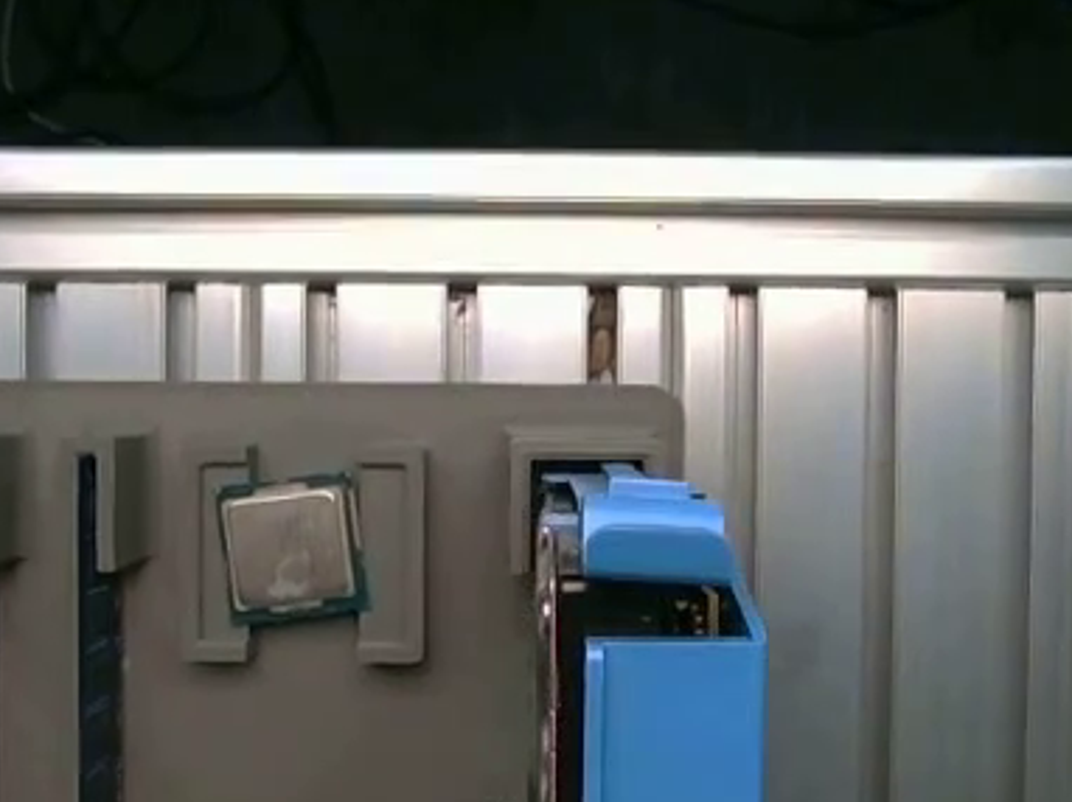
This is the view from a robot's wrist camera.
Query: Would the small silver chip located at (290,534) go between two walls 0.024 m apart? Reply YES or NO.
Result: NO
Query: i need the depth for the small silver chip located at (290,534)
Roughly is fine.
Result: Its depth is about 30 cm.
